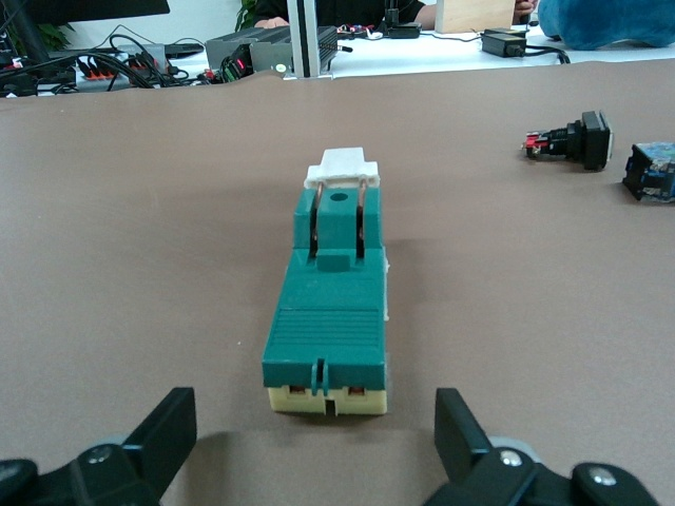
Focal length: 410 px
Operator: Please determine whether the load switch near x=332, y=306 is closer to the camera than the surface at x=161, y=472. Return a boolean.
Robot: False
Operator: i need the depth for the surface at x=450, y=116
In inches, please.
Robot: Depth: 18.0 in.
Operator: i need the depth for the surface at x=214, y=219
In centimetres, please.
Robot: 28.6 cm or so.
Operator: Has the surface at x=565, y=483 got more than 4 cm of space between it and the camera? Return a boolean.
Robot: True
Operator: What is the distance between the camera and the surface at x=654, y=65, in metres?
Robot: About 0.605 m.
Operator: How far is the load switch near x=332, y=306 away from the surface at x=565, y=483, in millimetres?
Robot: That's roughly 91 mm.
